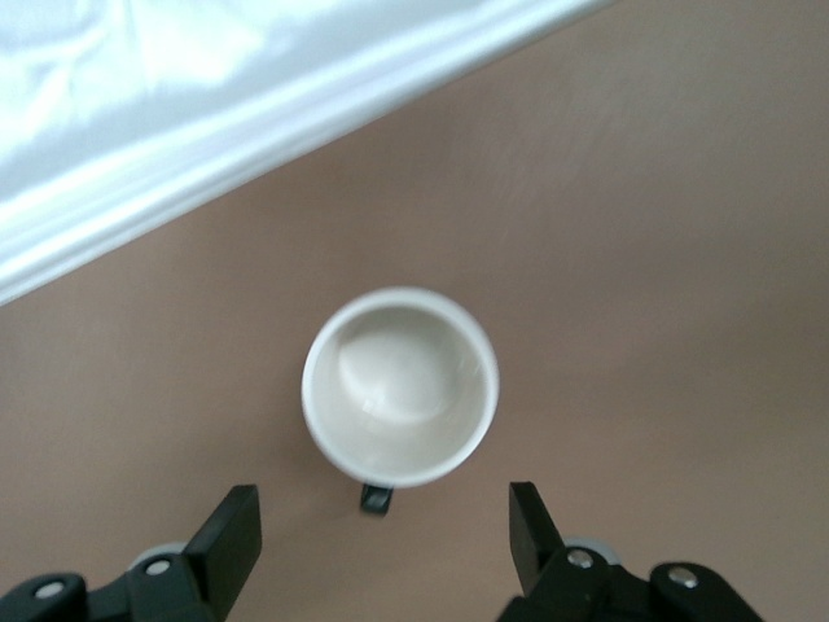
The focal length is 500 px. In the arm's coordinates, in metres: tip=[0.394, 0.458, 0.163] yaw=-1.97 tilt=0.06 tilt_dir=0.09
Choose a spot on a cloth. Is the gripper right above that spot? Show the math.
Cloth: pixel (194, 104)
Where the gripper would land: (404, 395)
Error right in the picture ≈ -0.127 m
Error up in the picture ≈ 0.181 m
Picture right, in the arm's axes = (cos(yaw), sin(yaw)) = (cos(-1.97), sin(-1.97)) = (-0.389, -0.921)
Picture up, in the arm's axes = (-sin(yaw), cos(yaw)) = (0.921, -0.389)
Move = error right × picture right + error up × picture up = -0.127 × (-0.389, -0.921) + 0.181 × (0.921, -0.389) = (0.216, 0.047) m
Target = tip + move = (0.394, 0.458) + (0.216, 0.047) = (0.610, 0.505) m
Distance to move = √(0.216² + 0.047²) = 0.221 m
Lined up (within 0.02 m)? 0.221 ≥ 0.02, so no
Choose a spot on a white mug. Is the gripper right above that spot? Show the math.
White mug: pixel (400, 388)
Where the gripper would land: (404, 395)
Error right in the picture ≈ -0.003 m
Error up in the picture ≈ 0.004 m
Picture right, in the arm's axes = (cos(yaw), sin(yaw)) = (cos(-1.97), sin(-1.97)) = (-0.389, -0.921)
Picture up, in the arm's axes = (-sin(yaw), cos(yaw)) = (0.921, -0.389)
Move = error right × picture right + error up × picture up = -0.003 × (-0.389, -0.921) + 0.004 × (0.921, -0.389) = (0.005, 0.001) m
Target = tip + move = (0.394, 0.458) + (0.005, 0.001) = (0.399, 0.459) m
Distance to move = √(0.005² + 0.001²) = 0.005 m
Lined up (within 0.02 m)? 0.005 < 0.02, so yes
